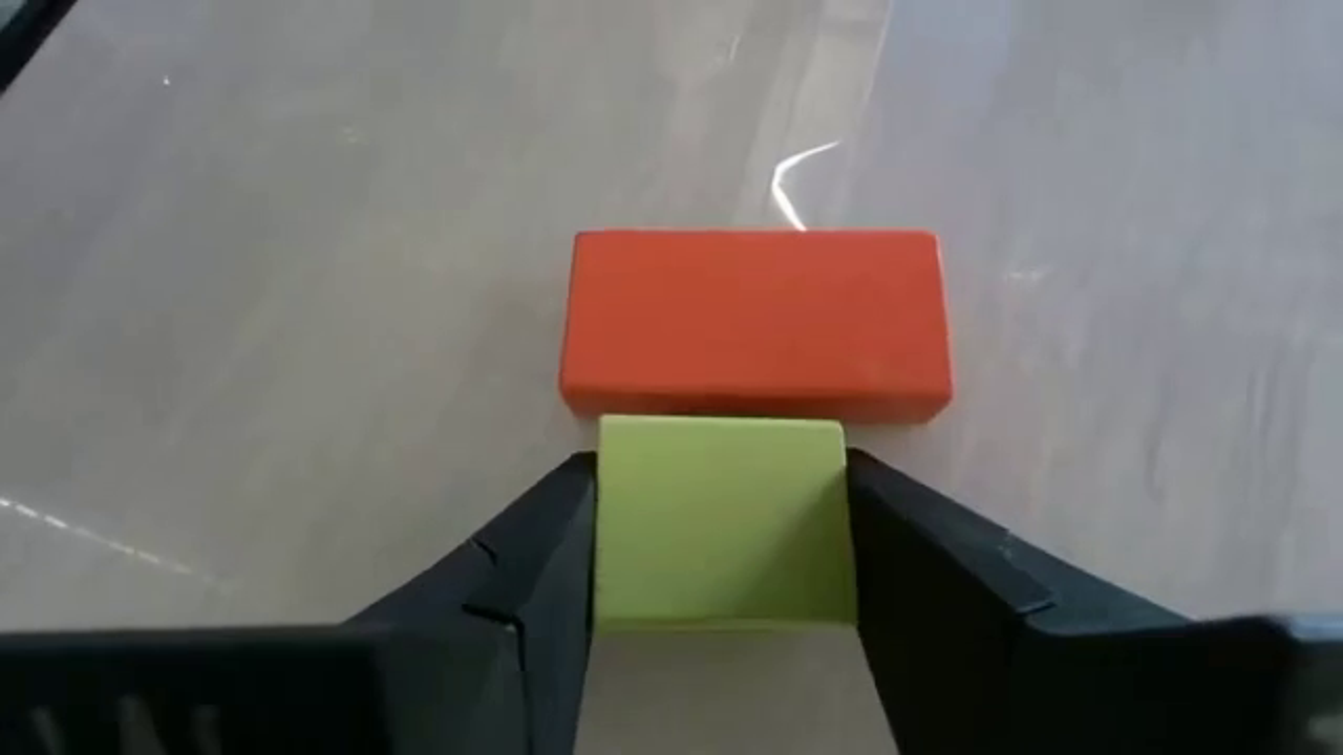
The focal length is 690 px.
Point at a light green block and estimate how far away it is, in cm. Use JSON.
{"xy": [725, 527], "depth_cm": 9.3}
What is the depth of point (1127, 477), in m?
0.10
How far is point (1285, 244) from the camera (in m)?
0.11
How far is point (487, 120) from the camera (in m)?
0.14
